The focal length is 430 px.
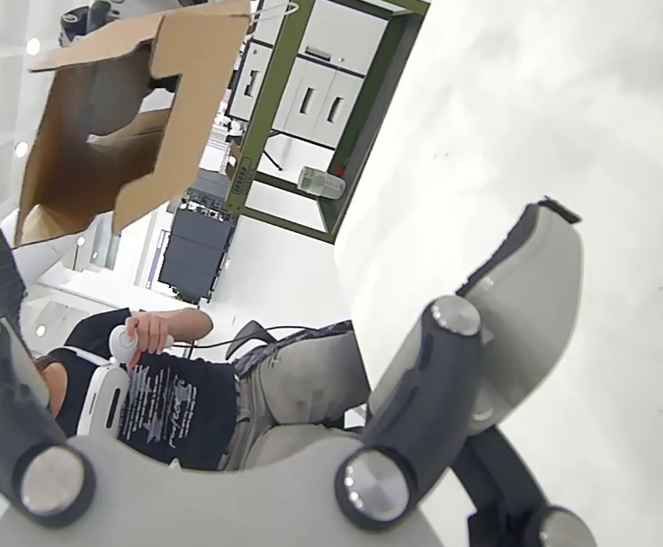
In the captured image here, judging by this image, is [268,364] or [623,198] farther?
[268,364]

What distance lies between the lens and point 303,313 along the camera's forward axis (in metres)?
3.163

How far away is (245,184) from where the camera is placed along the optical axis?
1.112 metres

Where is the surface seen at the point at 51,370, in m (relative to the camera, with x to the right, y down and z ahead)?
(-0.571, 0.210, 0.823)

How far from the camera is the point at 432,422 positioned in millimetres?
76

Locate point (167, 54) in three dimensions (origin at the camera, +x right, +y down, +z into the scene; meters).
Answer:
(-0.049, -0.065, 0.114)

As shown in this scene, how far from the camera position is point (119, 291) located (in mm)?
5582

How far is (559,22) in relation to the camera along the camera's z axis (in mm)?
334

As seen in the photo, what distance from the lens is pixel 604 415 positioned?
0.261 meters

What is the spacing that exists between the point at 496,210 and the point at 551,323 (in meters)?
0.306

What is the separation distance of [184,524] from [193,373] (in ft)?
3.334

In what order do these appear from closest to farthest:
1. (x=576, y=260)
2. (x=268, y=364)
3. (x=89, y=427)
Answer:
(x=576, y=260)
(x=89, y=427)
(x=268, y=364)

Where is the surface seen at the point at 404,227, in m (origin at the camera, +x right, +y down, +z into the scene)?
(0.079, -0.054, 0.541)

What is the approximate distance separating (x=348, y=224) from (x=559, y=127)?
0.442 metres

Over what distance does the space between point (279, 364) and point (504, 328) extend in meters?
0.950

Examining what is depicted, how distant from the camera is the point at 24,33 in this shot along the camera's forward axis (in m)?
4.118

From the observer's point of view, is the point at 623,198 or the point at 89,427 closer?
the point at 623,198

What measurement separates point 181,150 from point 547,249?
0.126m

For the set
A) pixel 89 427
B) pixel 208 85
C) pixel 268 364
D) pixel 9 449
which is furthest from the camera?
pixel 268 364

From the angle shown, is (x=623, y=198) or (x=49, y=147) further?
(x=623, y=198)

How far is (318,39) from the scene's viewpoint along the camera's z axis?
1627 millimetres

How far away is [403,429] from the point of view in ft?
0.247

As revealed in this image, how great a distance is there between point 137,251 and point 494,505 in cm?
634.5
